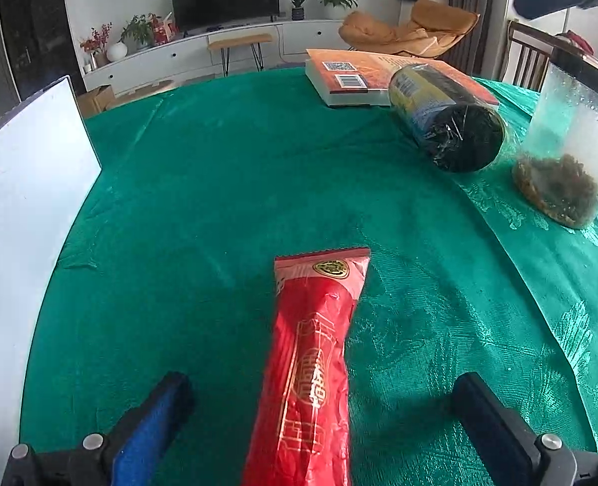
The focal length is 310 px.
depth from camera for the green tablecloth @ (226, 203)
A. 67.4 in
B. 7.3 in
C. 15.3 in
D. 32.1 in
B.
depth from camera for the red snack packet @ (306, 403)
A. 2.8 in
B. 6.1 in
A.
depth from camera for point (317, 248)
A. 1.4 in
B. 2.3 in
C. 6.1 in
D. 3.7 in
C.
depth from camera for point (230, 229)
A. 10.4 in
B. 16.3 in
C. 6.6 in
C.
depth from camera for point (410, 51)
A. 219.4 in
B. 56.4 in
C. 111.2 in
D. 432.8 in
B.
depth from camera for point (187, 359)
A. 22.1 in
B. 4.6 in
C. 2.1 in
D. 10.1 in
B.
